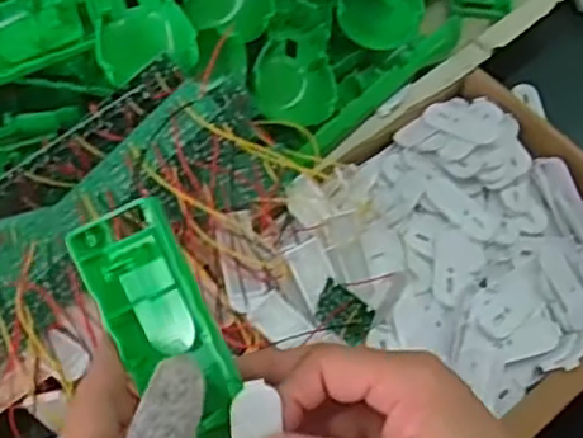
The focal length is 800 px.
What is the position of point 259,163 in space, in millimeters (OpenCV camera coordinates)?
(-17, -30, 431)

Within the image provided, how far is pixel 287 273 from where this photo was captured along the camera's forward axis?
0.420 m

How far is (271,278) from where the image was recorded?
0.420 m

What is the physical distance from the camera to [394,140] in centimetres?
48.1

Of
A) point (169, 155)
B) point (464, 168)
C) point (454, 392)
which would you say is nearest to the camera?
point (454, 392)

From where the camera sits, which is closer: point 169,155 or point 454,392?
point 454,392

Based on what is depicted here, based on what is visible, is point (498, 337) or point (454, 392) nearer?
point (454, 392)

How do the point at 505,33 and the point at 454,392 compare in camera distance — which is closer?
the point at 454,392

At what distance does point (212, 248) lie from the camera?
42.6 cm

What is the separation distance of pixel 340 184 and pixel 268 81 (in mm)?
77

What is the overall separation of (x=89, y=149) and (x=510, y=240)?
9.46 inches

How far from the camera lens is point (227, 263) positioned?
1.388ft

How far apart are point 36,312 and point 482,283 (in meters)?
0.244

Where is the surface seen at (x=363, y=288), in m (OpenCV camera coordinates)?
(0.039, 0.038, 0.430)

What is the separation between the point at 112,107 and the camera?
412mm

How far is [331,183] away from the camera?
450 millimetres

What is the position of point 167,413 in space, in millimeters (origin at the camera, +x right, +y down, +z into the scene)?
(-41, 64, 265)

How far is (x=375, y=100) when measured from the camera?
0.470 metres

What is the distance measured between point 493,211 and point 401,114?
0.079 m

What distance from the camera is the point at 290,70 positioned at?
18.64 inches

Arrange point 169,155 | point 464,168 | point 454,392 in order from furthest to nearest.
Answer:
point 464,168 > point 169,155 > point 454,392

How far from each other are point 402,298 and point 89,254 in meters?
0.184

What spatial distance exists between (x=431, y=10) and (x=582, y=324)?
0.230m
